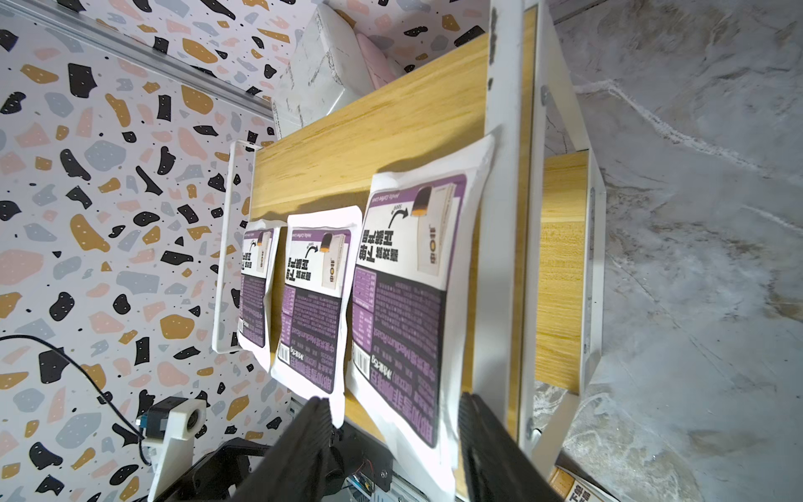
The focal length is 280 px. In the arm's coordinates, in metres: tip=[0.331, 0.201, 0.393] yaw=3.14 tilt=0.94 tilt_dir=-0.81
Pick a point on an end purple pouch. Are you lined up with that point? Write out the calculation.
End purple pouch: at (404, 304)
Where the gripper would land if it went straight down: (423, 398)
Error right in the picture ≈ -0.012 m
Error up in the picture ≈ 0.033 m
Picture right, in the arm's axes = (cos(yaw), sin(yaw)) = (cos(3.14), sin(3.14)) = (-1.000, 0.002)
Picture up, in the arm's axes = (-sin(yaw), cos(yaw)) = (-0.002, -1.000)
Move = error right × picture right + error up × picture up = -0.012 × (-1.000, 0.002) + 0.033 × (-0.002, -1.000) = (0.012, -0.033) m
New position = tip + move = (0.331, 0.201) + (0.012, -0.033) = (0.343, 0.168) m
Length of the move = √(0.012² + (-0.033)²) = 0.035 m
Lined up (within 0.02 m)? 0.035 ≥ 0.02, so no
